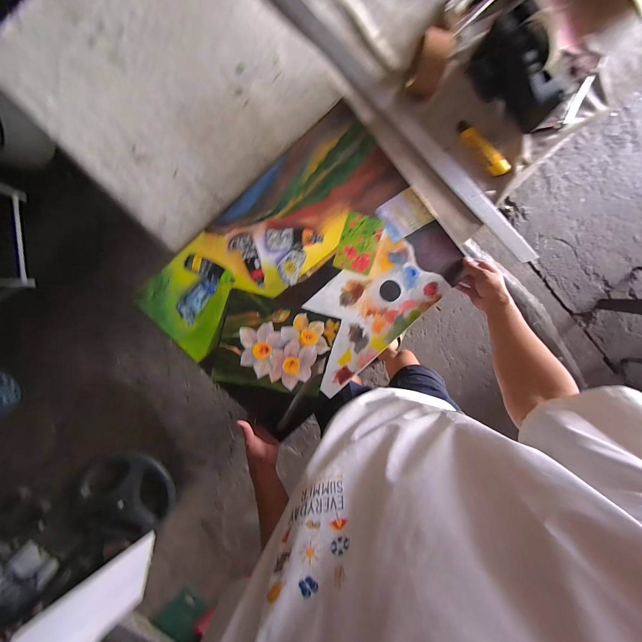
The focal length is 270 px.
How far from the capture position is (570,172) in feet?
4.556

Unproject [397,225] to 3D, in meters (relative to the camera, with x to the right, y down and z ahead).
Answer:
(0.167, -0.209, 0.596)

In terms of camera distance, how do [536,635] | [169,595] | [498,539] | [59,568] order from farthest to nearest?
[169,595] > [59,568] > [498,539] > [536,635]

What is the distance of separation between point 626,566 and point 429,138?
68.3 cm

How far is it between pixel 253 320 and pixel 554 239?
165.9 cm

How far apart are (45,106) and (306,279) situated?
600 millimetres

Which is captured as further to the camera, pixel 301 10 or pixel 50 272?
pixel 50 272

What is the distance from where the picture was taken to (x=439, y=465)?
29.0 centimetres

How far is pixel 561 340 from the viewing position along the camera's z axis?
1.482 meters

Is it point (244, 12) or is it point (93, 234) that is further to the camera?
point (93, 234)

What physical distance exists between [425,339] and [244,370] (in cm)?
110.7

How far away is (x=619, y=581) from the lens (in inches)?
6.04

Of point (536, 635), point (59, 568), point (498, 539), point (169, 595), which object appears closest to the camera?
point (536, 635)

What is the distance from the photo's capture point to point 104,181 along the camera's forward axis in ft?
1.826

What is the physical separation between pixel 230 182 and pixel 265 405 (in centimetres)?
49.2

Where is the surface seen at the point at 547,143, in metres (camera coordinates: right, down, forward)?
(0.499, -0.392, 0.599)

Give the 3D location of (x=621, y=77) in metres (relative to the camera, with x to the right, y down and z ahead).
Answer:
(0.654, -0.530, 0.592)

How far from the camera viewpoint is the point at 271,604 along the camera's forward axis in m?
0.233

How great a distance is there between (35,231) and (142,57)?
3.691 ft

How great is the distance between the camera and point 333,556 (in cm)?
25.2

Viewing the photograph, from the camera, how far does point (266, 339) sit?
605 mm

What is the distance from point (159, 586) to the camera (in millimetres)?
1521

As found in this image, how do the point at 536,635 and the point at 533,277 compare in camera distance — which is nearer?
the point at 536,635
